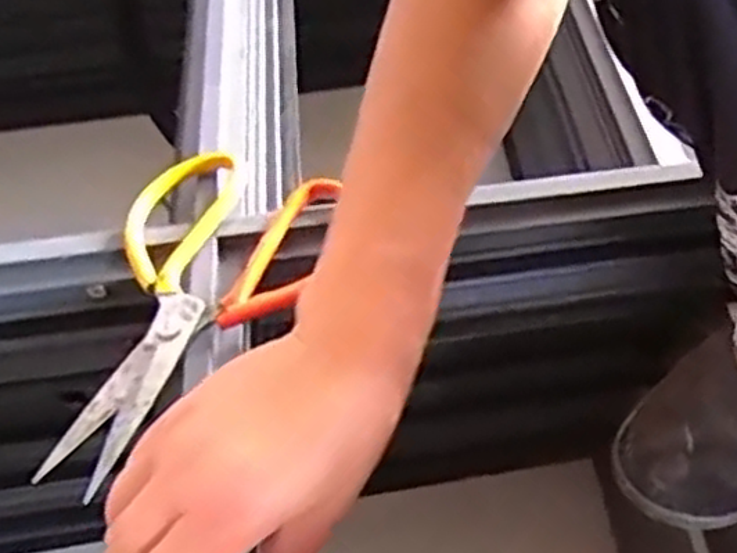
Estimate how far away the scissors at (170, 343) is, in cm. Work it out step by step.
Edge pixels: (223, 151), (84, 506)
Physical size across the line of sight ≈ 18.8 cm
Apparent size = √((223 - 84)² + (506 - 151)²) = 381 px
Focal length ≈ 900 px
Distance = focal length × physical size / apparent size = 900 × 18.8 / 381 = 44.4 cm
